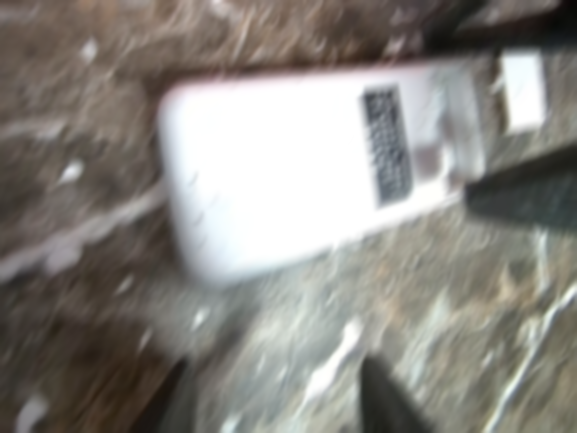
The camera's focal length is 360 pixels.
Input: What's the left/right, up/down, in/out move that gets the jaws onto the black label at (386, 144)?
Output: Right 0.041 m, up 0.039 m, forward 0.054 m
